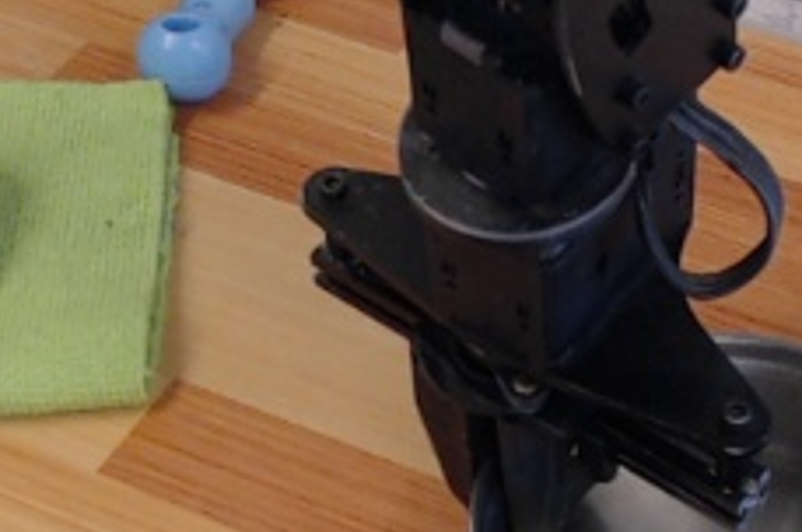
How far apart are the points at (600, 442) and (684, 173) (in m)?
0.053
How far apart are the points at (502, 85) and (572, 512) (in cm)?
11.6
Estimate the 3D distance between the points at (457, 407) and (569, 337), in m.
0.040
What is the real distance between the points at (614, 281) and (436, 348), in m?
0.040
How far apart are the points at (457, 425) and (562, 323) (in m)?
0.051
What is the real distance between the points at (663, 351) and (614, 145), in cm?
6.4
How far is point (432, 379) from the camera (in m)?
0.404
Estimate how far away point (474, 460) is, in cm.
43.0
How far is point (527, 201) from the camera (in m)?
0.341
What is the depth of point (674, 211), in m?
0.391
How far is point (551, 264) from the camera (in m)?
0.355
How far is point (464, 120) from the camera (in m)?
0.338
